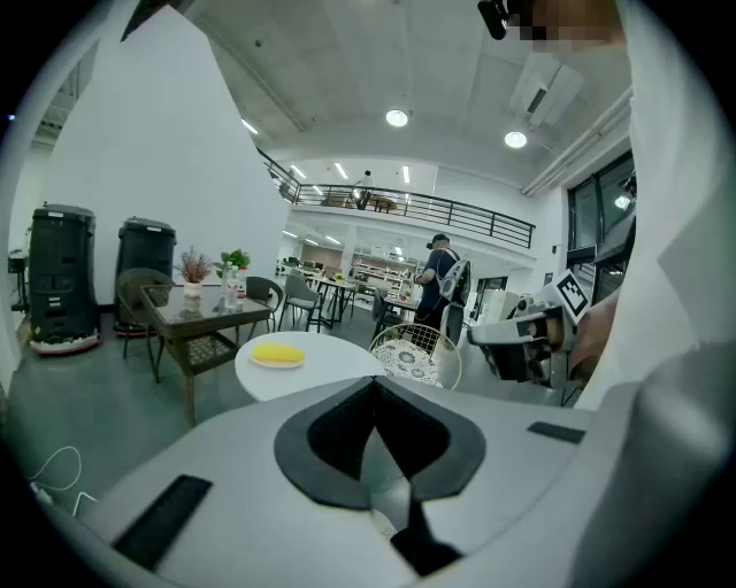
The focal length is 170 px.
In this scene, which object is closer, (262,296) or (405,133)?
(262,296)

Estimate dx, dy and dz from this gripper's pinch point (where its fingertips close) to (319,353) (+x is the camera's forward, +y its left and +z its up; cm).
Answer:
(52.1, 20.4, -18.7)

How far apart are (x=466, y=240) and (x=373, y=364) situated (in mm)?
4593

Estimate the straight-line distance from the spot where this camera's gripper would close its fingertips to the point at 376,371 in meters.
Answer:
0.542

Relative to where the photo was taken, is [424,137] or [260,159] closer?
[260,159]

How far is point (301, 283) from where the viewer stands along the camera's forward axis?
2004 millimetres

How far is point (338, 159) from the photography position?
194.51 inches

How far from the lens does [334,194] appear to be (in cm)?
531.0

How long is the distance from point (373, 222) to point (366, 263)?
1282 millimetres

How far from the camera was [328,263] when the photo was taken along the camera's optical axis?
619.7 cm

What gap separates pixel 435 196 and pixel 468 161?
1561 millimetres

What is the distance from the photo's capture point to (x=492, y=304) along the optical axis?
194.21 inches

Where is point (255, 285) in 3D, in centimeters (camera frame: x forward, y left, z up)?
(186.0, 136.3, 6.3)

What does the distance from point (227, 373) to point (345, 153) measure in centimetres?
633.8

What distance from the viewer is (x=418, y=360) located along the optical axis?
3.361 feet

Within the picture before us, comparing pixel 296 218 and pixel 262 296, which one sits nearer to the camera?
pixel 262 296

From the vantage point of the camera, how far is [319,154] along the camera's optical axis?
493.7 centimetres

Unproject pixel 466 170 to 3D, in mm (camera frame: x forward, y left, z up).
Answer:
(4229, -2885, 3624)

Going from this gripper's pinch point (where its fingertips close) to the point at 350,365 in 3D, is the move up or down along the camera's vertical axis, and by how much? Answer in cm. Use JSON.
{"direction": "down", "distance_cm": 21.8}

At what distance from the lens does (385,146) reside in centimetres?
439.4

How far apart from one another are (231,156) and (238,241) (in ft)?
4.488

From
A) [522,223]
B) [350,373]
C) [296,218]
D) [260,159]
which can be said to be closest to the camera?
[350,373]

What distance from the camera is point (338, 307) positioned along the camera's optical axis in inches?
132.74

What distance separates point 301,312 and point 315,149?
18.189 ft

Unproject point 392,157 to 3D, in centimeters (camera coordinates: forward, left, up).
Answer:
(458.2, -69.2, 410.5)

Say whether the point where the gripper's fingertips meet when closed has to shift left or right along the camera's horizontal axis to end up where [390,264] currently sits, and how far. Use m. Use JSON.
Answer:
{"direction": "right", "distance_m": 0.602}

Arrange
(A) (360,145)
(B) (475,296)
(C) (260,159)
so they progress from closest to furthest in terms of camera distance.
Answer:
1. (C) (260,159)
2. (A) (360,145)
3. (B) (475,296)
